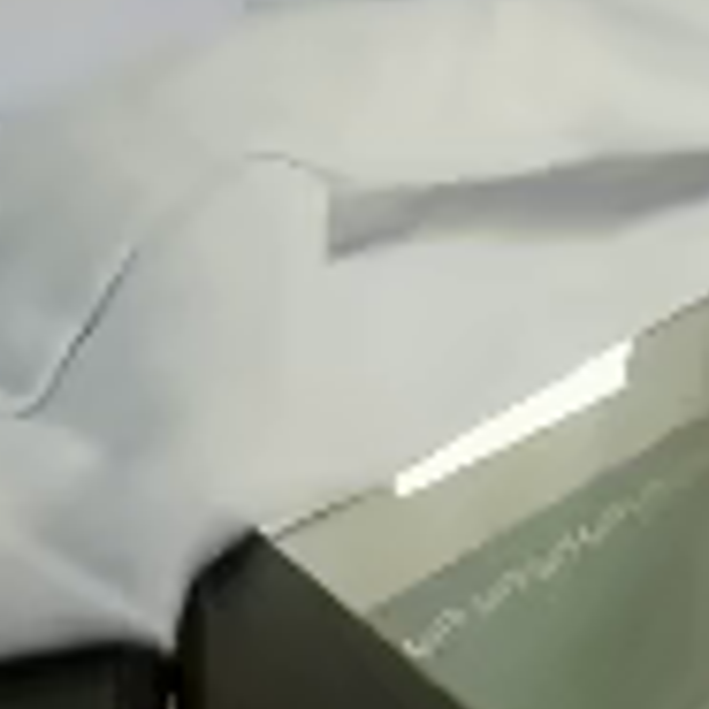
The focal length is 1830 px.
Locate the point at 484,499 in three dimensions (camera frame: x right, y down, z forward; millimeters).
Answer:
(33, 37, 482)

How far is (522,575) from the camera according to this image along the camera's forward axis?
517 mm

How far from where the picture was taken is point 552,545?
532 millimetres

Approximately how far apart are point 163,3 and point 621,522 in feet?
0.99

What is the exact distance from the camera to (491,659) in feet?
1.68

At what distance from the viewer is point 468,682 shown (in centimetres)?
50.4

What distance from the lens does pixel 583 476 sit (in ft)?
1.77

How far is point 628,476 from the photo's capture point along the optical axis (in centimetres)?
57.2

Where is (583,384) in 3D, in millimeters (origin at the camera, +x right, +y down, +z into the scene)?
(64, 8, 524)

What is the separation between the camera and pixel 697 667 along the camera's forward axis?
680 millimetres

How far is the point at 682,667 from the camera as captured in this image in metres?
0.67

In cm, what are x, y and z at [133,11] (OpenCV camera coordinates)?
(-3.8, -5.9, 31.2)

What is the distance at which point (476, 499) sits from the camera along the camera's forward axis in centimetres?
47.9
